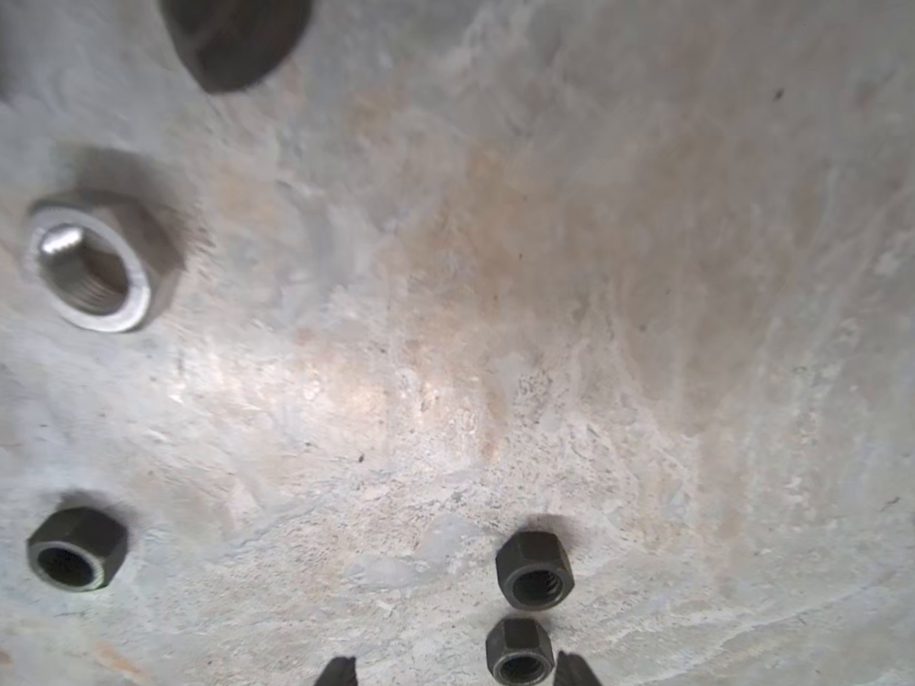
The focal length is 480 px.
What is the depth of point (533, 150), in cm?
9.5
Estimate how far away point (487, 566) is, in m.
0.154
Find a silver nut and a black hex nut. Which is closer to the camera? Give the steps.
Silver nut: at (103, 263), depth ≈ 10.3 cm
Black hex nut: at (518, 640), depth ≈ 16.1 cm
Depths: 10.3 < 16.1
Closer to the camera: silver nut
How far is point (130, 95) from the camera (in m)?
0.089
